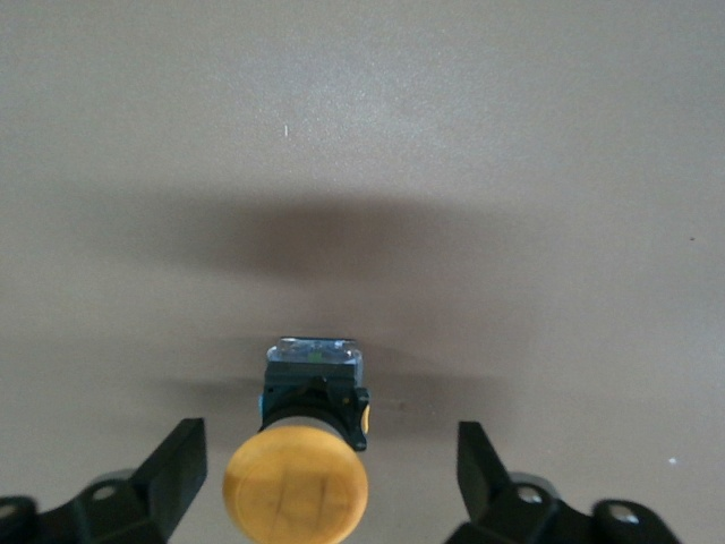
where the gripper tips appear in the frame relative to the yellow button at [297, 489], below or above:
Above.
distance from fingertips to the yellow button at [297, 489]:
5.3 cm.
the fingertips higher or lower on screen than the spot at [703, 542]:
Higher.
